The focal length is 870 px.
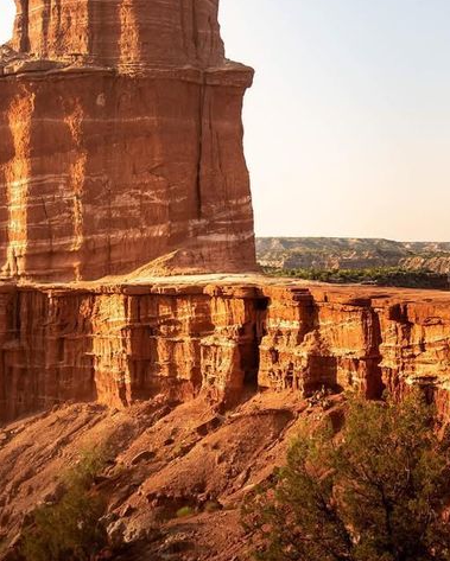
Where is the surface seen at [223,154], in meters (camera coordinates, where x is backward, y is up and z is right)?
(-33.79, 4.91, -0.04)

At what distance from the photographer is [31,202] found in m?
33.8

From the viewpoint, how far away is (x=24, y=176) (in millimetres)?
33940

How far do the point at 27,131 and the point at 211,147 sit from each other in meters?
6.98

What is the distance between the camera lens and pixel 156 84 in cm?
3250

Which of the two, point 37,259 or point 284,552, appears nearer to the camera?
point 284,552

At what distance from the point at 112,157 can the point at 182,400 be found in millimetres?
10072

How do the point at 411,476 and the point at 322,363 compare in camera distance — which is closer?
the point at 411,476

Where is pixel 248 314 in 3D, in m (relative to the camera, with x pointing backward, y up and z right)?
(-25.44, -0.97, 0.71)

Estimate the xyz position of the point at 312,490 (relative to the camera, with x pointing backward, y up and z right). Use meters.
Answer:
(-15.01, -3.54, 1.51)

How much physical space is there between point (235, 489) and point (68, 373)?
11601 mm

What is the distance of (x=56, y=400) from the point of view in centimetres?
3279

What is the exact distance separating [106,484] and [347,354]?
328 inches

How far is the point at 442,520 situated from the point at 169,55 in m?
22.9

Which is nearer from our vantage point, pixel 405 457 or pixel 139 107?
pixel 405 457

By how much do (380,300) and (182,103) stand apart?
49.4 ft

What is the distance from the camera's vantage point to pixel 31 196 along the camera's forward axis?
33.9 meters

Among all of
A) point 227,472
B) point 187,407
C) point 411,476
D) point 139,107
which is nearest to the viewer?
point 411,476

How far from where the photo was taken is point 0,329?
3409 centimetres

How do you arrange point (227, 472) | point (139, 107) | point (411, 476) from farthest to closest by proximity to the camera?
point (139, 107) → point (227, 472) → point (411, 476)

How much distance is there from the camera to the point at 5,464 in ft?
101

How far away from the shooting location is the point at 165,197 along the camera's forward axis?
32.8m

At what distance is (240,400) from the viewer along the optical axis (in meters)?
25.7
